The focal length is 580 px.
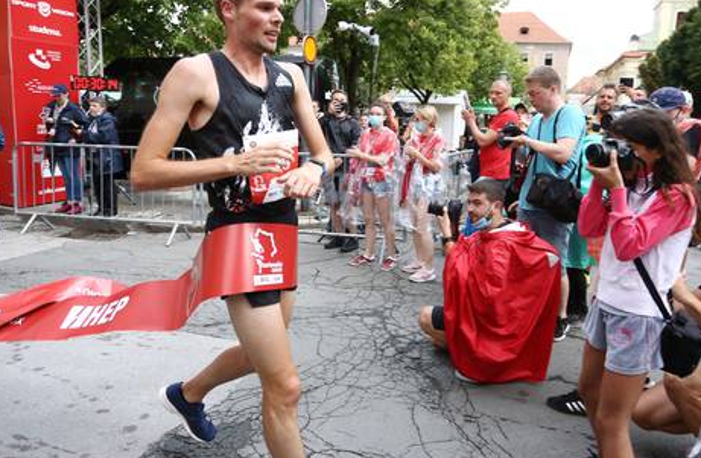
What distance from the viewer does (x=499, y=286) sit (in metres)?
3.63

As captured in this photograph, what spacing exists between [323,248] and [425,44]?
19.4m

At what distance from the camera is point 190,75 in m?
2.11

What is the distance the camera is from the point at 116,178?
8.99 metres

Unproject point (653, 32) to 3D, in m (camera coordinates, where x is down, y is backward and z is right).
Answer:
(-26.62, -76.14, 41.03)

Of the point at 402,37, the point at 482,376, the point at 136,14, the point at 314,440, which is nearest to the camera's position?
the point at 314,440

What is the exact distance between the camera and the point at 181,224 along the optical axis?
8063mm

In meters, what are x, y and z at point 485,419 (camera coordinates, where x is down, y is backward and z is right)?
(1.09, -3.31, 0.78)

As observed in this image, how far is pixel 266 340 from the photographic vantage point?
7.08ft

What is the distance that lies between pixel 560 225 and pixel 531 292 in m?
0.95

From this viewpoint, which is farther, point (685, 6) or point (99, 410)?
point (685, 6)

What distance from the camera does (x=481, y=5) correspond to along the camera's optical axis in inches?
1001

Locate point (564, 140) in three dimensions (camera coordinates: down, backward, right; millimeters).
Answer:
(-639, -4116, 1552)

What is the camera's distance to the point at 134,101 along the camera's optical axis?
12.9m

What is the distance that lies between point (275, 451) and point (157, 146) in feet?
3.82

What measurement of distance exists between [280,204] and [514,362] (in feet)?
7.19

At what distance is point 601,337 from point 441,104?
3102 centimetres

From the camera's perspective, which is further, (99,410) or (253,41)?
(99,410)

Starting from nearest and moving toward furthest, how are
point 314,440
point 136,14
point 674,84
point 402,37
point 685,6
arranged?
point 314,440 < point 136,14 < point 402,37 < point 674,84 < point 685,6

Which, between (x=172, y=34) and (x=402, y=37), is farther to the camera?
(x=402, y=37)

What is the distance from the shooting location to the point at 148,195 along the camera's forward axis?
9367mm

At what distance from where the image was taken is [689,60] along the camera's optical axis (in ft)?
107

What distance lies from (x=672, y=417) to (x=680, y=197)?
134 centimetres
